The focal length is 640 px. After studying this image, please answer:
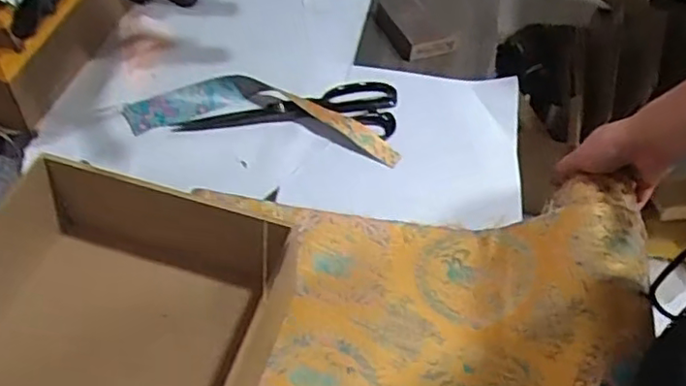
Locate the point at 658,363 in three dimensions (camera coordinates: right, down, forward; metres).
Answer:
(0.189, 0.102, 0.382)

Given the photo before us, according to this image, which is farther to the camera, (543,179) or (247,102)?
(543,179)

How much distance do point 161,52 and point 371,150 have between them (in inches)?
11.39

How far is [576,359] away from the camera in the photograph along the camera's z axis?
1.520 feet

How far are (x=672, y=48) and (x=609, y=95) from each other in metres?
0.295

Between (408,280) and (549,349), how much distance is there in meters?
0.135

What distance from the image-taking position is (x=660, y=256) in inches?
56.07

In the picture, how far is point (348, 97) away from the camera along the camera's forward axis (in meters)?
0.697

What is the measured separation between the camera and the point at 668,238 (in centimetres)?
144.4

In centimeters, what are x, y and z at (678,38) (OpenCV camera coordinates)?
(47.7, -22.0, 90.5)

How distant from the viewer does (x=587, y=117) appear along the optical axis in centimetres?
121.4

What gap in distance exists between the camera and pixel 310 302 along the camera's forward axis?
1.786ft

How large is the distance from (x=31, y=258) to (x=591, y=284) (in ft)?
1.596

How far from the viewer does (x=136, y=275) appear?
1.825ft

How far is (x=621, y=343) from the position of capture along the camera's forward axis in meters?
0.461

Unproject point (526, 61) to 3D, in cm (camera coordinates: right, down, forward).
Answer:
(43.0, -30.8, 149.3)

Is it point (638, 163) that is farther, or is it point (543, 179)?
point (543, 179)

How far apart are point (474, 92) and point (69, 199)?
42.6 centimetres

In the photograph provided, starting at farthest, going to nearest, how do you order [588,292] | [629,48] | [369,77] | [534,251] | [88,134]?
[629,48]
[369,77]
[88,134]
[534,251]
[588,292]

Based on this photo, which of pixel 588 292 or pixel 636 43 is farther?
pixel 636 43

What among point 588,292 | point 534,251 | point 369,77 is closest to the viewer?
point 588,292

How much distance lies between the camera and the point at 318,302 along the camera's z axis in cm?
54.6

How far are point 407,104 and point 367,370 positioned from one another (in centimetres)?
30.2
